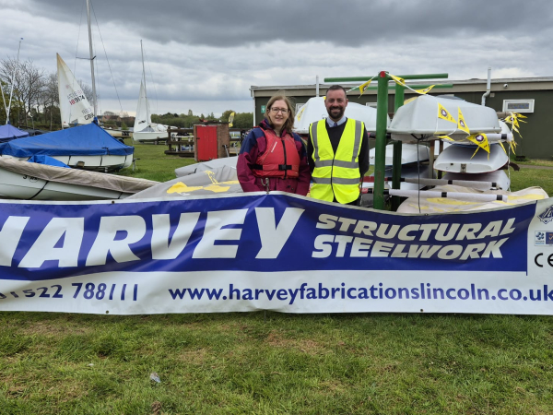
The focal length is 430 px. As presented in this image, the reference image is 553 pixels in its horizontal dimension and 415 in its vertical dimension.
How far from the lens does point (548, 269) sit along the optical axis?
359 centimetres

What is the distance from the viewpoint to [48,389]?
114 inches

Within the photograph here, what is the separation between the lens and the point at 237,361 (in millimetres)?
3182

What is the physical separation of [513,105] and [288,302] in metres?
20.1

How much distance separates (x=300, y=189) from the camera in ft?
13.7

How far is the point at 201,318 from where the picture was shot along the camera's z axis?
3.85 meters

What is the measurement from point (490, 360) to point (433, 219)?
116 cm

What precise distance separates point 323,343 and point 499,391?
49.5 inches

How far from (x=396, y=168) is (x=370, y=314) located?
3003 mm

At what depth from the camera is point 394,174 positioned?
619 cm

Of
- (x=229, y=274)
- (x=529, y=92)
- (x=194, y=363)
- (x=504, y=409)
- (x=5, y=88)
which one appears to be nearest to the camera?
(x=504, y=409)

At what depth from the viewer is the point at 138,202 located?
3848mm

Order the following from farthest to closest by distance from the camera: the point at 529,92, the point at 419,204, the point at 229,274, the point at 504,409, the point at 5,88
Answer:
the point at 5,88
the point at 529,92
the point at 419,204
the point at 229,274
the point at 504,409

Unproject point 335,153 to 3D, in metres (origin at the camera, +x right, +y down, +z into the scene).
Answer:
(0.58, -0.52, 4.09)

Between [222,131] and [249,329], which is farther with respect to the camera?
[222,131]

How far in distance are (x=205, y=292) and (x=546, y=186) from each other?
10.4 metres

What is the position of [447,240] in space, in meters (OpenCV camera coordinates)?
(1.47, 0.28, 3.64)

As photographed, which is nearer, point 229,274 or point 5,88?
point 229,274

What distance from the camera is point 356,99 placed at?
65.0ft

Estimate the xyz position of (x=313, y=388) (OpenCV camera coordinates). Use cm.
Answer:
(25, 118, 283)

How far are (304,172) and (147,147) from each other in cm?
3325

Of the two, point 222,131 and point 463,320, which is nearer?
point 463,320

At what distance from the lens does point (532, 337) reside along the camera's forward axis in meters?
3.34
